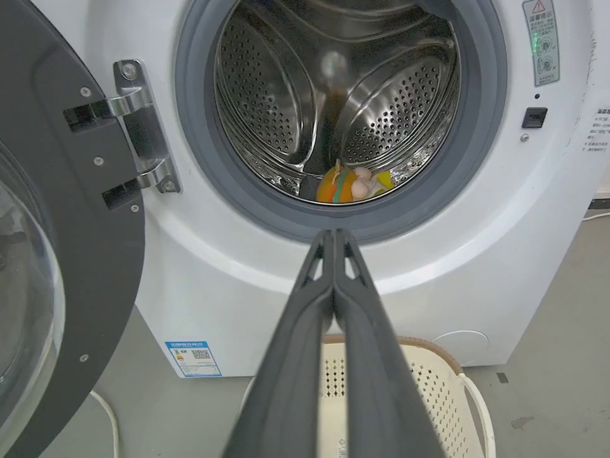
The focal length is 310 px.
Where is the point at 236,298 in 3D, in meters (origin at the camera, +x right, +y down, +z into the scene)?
(-0.099, 0.102, 0.466)

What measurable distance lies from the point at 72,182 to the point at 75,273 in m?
0.084

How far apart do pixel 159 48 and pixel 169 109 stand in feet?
0.189

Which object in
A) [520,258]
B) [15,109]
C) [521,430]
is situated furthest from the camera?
[521,430]

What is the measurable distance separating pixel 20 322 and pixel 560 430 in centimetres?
74.3

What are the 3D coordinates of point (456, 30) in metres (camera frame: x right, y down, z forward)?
(0.147, -0.194, 0.280)

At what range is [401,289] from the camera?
435 millimetres

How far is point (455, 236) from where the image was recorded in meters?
0.399

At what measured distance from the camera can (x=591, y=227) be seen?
0.850m

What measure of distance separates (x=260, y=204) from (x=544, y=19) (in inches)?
13.98

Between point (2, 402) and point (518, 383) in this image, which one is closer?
point (2, 402)

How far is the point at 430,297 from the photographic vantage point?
0.441 metres

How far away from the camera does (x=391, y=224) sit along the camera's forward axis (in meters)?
0.393

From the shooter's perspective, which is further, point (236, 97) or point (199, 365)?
point (199, 365)

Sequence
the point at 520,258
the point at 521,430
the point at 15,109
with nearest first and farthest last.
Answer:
the point at 15,109, the point at 520,258, the point at 521,430

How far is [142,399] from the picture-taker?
613 mm

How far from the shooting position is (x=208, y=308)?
0.481 meters

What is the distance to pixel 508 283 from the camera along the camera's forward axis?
0.418 m

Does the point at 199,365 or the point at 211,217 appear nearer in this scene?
the point at 211,217

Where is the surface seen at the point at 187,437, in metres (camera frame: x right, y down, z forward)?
(-0.200, 0.357, 0.551)

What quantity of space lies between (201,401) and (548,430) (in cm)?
61.2

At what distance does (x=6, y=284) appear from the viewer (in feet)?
0.886

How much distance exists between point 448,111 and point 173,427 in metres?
0.669
